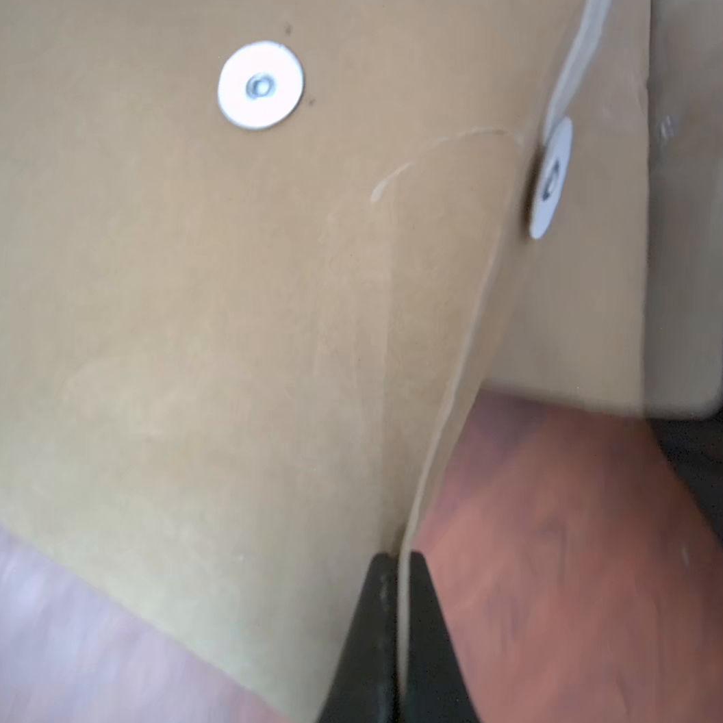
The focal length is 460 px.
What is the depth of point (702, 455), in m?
0.199
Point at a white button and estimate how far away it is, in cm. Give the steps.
Pixel: (259, 86)
Edges: (260, 42), (260, 129)
Size in the image = 129 - 42 = 87 px
Actual size ~ 3.2 cm
Depth = focal length * actual size / size in the image = 460 * 3.2 / 87 = 16.9 cm
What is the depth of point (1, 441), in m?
0.157
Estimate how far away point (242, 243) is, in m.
0.171
